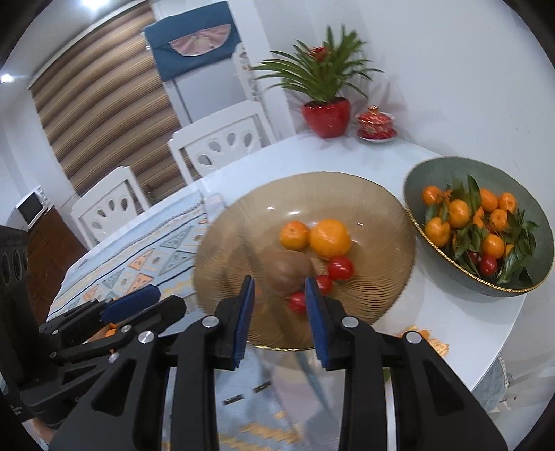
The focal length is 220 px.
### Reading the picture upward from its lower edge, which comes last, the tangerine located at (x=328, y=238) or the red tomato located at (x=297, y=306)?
the tangerine

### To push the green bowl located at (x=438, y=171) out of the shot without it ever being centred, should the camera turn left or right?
left

